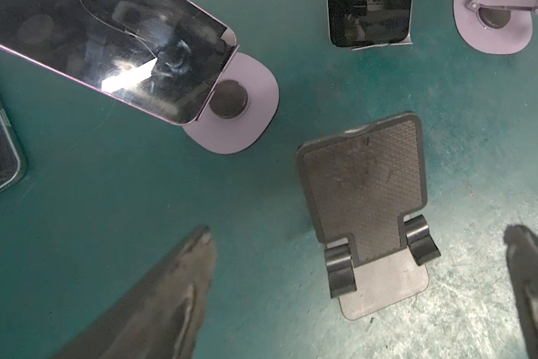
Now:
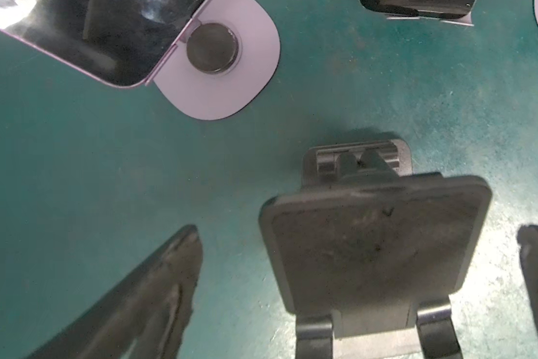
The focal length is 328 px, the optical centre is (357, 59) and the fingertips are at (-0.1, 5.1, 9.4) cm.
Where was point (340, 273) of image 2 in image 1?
[348, 197]
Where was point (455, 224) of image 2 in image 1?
[407, 145]
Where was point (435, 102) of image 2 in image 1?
[400, 104]
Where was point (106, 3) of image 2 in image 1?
[169, 69]
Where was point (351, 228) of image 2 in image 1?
[348, 156]
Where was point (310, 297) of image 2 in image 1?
[333, 223]
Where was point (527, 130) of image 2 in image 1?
[469, 111]
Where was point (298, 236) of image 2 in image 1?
[319, 168]
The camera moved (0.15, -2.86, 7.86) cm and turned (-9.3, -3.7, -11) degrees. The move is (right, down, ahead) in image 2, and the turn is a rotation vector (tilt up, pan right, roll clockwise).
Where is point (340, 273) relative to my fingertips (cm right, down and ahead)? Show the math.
Same point in image 1: (348, 197)
Lens distortion: small
Corrected for the turn = (348, 197) rotated by (9.3, 3.7, 11) degrees = (349, 136)
Shift in y = 136 - 273 = -137 px
Pixels from centre = 136 - 59 = 77 px
Depth = (focal length * move down - pixels from centre * move ahead) / shift = (328 * (-2.86) - 77 * 7.86) / (-137) = (-938.08 - 605.22) / (-137) = -1543.3 / (-137) = 11.3 cm
Right of the camera ~ -0.6 cm
Down from the camera ~ 6.9 cm
Offset = (right, down, depth) - fingertips = (-0.6, 6.9, 11.3) - (-0.1, 5.1, 9.4) = (-0.5, 1.8, 1.9) cm
Between the fingers? no
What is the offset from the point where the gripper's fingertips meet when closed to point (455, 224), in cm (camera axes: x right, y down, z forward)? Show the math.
Same point in image 1: (407, 145)
Lens distortion: small
Corrected for the turn = (407, 145) rotated by (9.3, 3.7, 11) degrees = (415, 101)
Shift in y = 101 - 224 = -123 px
Pixels from centre = 101 - 59 = 42 px
Depth = (focal length * move down - pixels from centre * move ahead) / shift = (328 * (-2.86) - 42 * 7.86) / (-123) = (-938.08 - 330.12) / (-123) = -1268.2 / (-123) = 10.3 cm
Right of the camera ~ 3.1 cm
Down from the camera ~ 4.8 cm
Offset = (right, down, depth) - fingertips = (3.1, 4.8, 10.3) - (-0.1, 5.1, 9.4) = (3.2, -0.3, 0.9) cm
Between the fingers? maybe
